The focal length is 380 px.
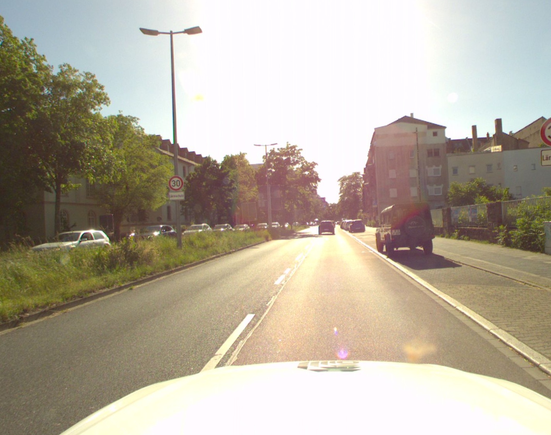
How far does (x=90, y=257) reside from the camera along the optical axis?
35.0 ft

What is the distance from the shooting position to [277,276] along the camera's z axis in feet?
33.7

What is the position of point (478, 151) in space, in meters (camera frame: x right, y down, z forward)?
(38.17, -12.19, 66.00)

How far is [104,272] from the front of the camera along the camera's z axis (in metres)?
10.0

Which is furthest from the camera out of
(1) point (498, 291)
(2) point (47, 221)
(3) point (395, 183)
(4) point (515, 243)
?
(3) point (395, 183)

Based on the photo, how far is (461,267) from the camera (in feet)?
32.7

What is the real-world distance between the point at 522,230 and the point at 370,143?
61148 mm

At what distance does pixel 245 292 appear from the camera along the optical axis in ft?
26.8

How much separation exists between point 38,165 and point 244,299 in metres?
29.1

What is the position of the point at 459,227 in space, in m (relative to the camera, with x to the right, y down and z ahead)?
(10.48, 0.54, 20.11)

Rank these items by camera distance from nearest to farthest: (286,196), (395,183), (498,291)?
1. (498,291)
2. (286,196)
3. (395,183)

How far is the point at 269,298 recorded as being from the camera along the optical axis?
7359 mm

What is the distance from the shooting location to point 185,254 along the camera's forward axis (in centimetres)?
1413

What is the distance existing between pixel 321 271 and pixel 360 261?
2.75 m

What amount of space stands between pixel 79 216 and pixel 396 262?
41921 millimetres

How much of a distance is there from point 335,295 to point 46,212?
41.7 m

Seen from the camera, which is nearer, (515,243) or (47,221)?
(515,243)

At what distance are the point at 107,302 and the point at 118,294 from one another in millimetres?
895

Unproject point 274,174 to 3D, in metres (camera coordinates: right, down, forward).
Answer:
(0.23, -5.29, 46.82)

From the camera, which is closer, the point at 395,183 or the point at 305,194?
the point at 305,194

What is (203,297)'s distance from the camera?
7931 millimetres

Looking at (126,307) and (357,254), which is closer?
(126,307)

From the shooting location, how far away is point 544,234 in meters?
11.3
